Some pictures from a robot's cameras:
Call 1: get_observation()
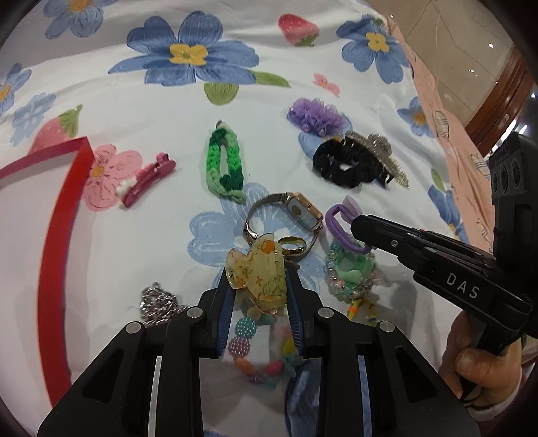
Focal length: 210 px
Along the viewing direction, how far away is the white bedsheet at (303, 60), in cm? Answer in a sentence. The estimated depth of the white bedsheet at (303, 60) from the camera is 38.6 cm.
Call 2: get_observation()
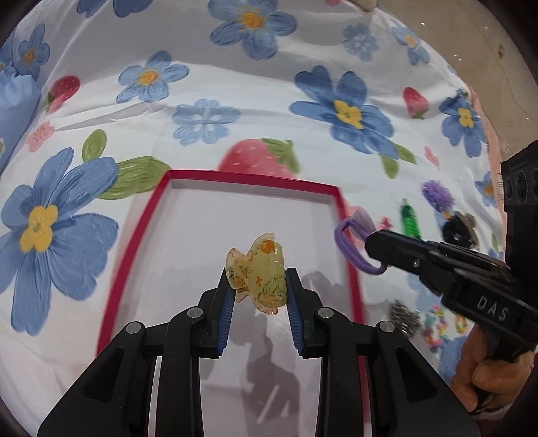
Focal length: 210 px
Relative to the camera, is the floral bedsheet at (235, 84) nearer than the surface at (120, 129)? No.
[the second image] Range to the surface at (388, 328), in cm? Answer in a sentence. The z-distance from the camera to the surface at (388, 328) is 6.4 cm.
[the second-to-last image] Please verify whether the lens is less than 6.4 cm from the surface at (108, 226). No.
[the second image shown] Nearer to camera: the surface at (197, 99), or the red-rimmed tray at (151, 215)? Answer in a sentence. Between the surface at (197, 99) and the red-rimmed tray at (151, 215), the one closer to the camera is the red-rimmed tray at (151, 215).
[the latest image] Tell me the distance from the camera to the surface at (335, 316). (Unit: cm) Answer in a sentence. The surface at (335, 316) lies at roughly 7.5 cm from the camera.
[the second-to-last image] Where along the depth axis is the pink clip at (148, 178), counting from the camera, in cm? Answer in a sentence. The photo places the pink clip at (148, 178) at a depth of 15.4 cm.
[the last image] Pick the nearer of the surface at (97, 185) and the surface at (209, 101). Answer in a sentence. Comparing the surface at (97, 185) and the surface at (209, 101), the smaller distance from the camera belongs to the surface at (97, 185).
